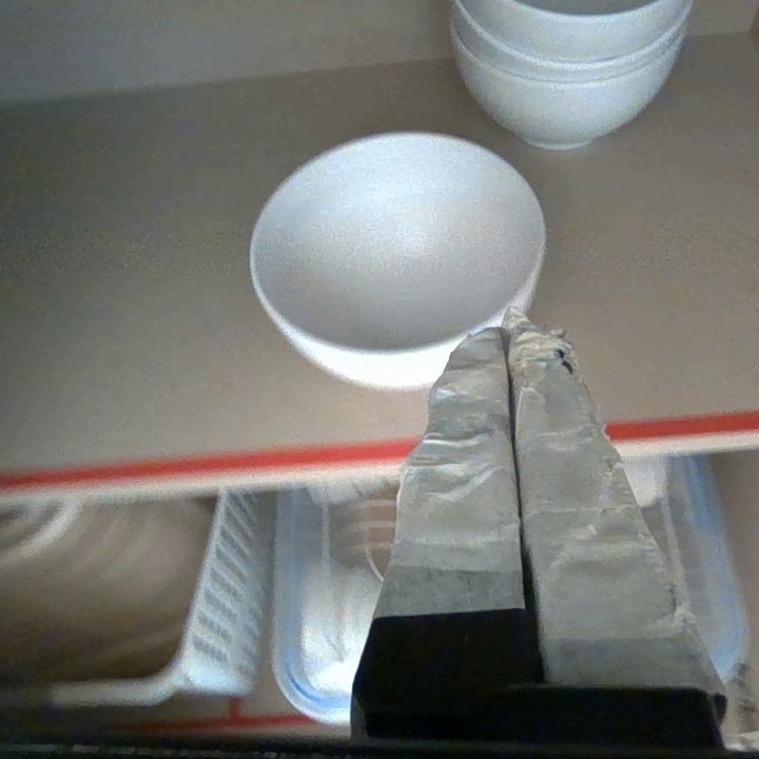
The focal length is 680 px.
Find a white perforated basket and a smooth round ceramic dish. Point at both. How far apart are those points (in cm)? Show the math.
White perforated basket: pixel (207, 644), depth ≈ 50.0 cm
Smooth round ceramic dish: pixel (558, 114), depth ≈ 32.2 cm
Offset in the image plane ≈ 39.7 cm
Depth offset = 50.0 - 32.2 = 17.8 cm
Total distance = √(offset in the image plane² + depth offset²) = √(39.7² + 17.8²) = 43.5 cm
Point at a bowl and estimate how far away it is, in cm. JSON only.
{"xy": [399, 235], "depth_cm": 31.4}
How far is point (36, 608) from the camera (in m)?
0.429
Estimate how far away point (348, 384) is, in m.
0.306
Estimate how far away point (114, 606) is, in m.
0.471
